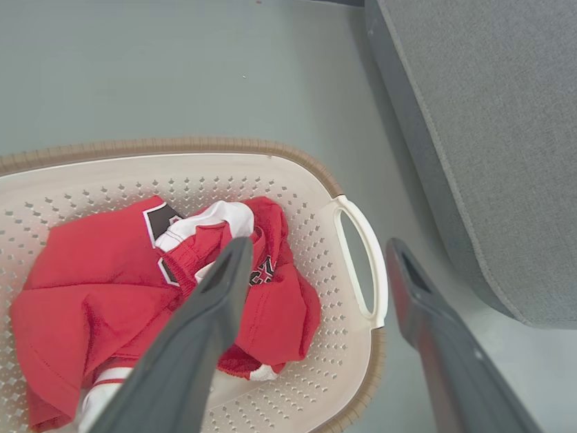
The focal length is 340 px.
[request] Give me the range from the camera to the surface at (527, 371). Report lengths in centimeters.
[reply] about 47.0 cm
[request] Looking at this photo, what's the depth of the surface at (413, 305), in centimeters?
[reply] about 8.4 cm
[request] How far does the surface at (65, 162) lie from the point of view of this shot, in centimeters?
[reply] about 24.7 cm
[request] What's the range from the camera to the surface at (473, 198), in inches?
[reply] about 14.5 in
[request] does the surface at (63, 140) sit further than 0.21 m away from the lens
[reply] yes
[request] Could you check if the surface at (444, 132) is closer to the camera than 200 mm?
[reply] no
